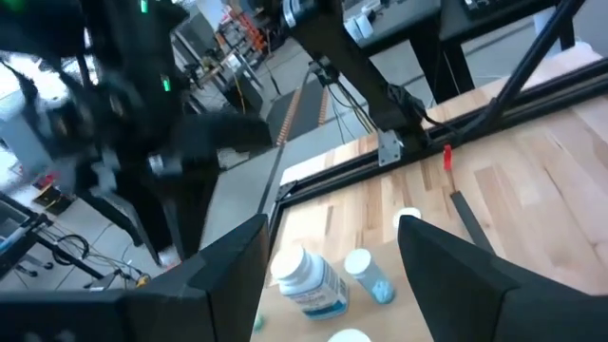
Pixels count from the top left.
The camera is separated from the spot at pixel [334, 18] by 41.6 cm.
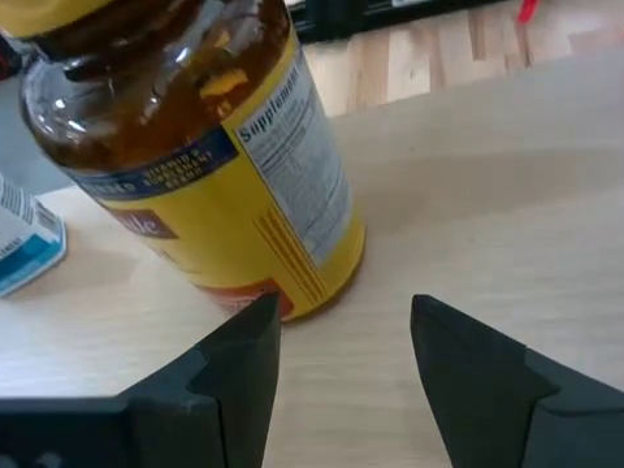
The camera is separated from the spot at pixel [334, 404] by 14.1 cm.
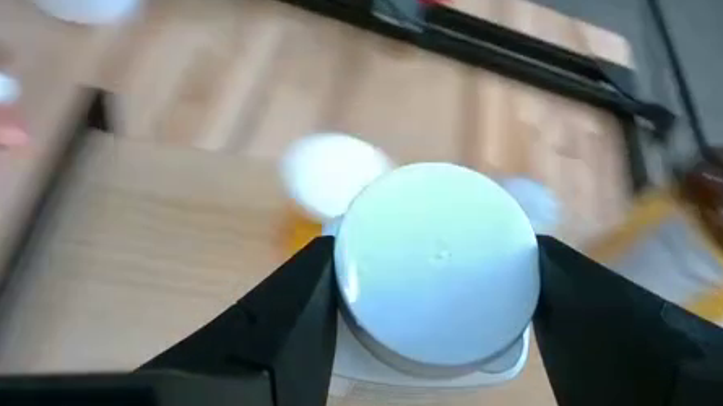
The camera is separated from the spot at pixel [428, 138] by 54.8 cm.
